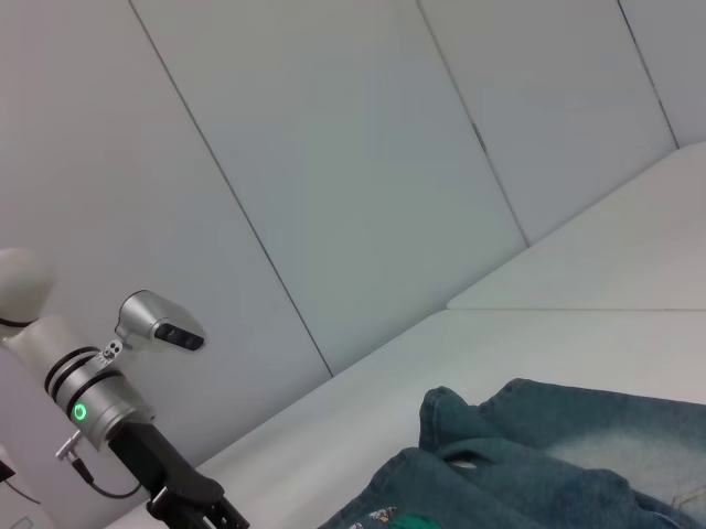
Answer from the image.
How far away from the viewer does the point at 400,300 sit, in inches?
40.0 in.
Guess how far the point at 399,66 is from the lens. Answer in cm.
100.5 cm.
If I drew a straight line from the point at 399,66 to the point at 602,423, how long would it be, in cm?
66.3 cm.
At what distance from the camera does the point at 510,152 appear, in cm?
108.5 cm.
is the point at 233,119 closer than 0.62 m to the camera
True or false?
False.
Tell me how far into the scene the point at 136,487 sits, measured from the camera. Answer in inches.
34.4 in.
